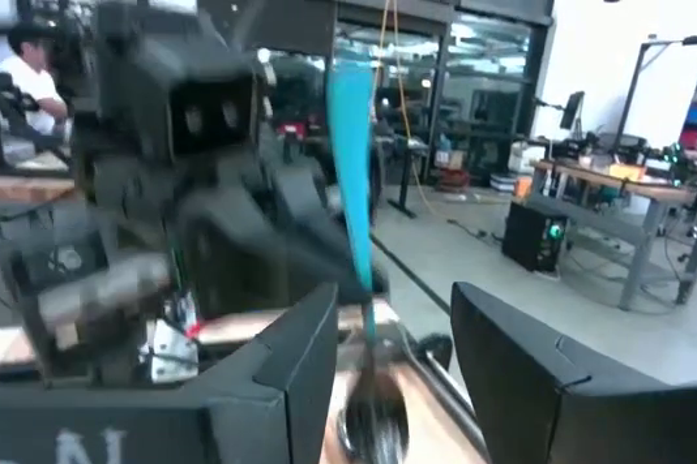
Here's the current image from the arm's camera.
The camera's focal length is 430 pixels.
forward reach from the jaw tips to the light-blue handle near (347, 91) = 0.031 m.
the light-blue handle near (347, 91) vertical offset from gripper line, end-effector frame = 0.050 m up.
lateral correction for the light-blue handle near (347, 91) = Left.
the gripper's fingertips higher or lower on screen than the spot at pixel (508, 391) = Higher.
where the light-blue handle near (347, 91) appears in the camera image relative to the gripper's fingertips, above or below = Above.
